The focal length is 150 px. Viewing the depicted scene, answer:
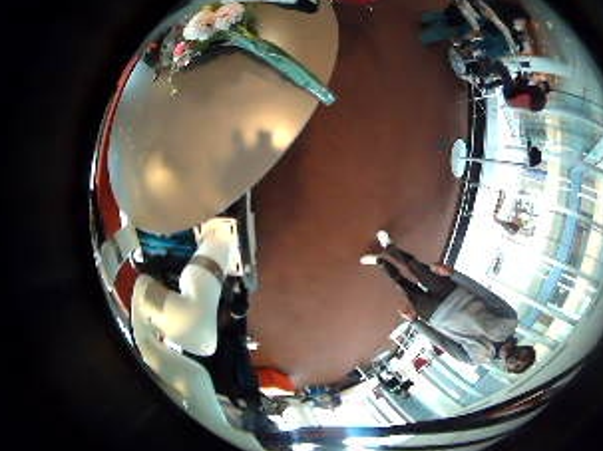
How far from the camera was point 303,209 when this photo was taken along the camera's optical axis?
119.4 centimetres

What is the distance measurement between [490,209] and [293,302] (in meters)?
3.005

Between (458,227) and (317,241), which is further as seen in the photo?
(458,227)

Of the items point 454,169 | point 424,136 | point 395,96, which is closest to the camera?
point 395,96

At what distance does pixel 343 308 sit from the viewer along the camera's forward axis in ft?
5.723

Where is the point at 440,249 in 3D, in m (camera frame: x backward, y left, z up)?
(-1.805, -2.289, -0.524)

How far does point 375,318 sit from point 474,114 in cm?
381.9

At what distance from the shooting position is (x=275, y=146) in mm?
308

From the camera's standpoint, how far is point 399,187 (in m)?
1.232

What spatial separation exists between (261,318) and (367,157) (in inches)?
75.95

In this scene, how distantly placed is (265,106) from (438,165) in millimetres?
2019

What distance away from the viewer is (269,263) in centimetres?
132.5

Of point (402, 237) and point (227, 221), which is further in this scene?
point (402, 237)

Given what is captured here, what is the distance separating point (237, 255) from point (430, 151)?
6.440 ft

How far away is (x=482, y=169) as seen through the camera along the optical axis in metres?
0.994

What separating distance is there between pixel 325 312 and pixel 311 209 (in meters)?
1.294

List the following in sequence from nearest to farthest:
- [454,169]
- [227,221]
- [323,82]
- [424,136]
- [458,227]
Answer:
[323,82], [227,221], [424,136], [454,169], [458,227]

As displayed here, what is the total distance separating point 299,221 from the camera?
1226 mm

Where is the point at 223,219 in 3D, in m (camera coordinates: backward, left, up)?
(-0.422, 0.219, 0.011)

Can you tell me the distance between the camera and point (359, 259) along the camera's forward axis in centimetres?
147.8

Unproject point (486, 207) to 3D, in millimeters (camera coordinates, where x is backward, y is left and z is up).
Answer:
(-1056, -2680, 146)

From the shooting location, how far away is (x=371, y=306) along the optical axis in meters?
1.873

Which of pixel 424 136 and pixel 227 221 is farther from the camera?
pixel 424 136
